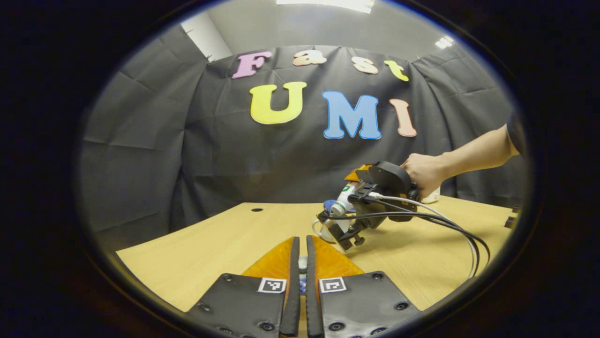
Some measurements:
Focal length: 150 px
Measured from the camera, the table at (x=211, y=244) is 322 millimetres away.
The photo places the spot at (x=402, y=269) at a depth of 182 millimetres.
Judging by eye, the spot at (x=310, y=110) is 786 millimetres from the camera.
The camera is separated from the spot at (x=292, y=188) by 853 millimetres.
Judging by eye, the spot at (x=236, y=161) is 824 millimetres from the camera.
Of the two, the spot at (x=405, y=131) and the spot at (x=224, y=228), the one nearest the camera is the spot at (x=224, y=228).
Along the camera's viewing axis, the spot at (x=265, y=117) is 793 millimetres out.
